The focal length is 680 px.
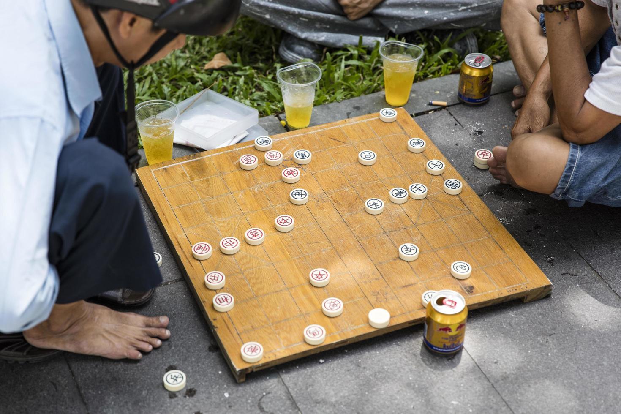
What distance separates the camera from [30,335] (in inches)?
93.0

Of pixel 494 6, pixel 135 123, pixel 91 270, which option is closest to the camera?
pixel 91 270

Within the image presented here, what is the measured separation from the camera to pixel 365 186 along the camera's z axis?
3.12 m

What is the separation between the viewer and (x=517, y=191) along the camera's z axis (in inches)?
128

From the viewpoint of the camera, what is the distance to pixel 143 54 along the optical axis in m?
2.22

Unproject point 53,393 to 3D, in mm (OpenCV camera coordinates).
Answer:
(-898, 653, 2365)

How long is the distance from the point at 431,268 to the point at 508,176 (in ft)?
2.32

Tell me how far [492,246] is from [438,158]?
2.03 ft

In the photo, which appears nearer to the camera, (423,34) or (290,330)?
(290,330)

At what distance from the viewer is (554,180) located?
2.74m

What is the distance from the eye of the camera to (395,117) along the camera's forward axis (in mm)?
3502

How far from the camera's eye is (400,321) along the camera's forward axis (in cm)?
252

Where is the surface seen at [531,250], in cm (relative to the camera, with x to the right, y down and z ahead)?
(97, 19, 296)

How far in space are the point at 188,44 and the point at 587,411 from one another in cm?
328

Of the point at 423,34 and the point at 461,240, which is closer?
the point at 461,240

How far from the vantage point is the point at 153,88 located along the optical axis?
400 cm

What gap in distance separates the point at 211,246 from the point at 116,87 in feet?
2.44

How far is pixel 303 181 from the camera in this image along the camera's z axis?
3.15m

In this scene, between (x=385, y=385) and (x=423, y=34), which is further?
(x=423, y=34)

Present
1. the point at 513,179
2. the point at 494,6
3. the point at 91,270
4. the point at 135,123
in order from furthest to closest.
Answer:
the point at 494,6 > the point at 513,179 > the point at 135,123 > the point at 91,270

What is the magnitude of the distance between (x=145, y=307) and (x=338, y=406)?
34.9 inches

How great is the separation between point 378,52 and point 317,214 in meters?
1.63

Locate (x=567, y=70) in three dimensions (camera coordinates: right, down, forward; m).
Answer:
(1.00, -0.53, 2.63)
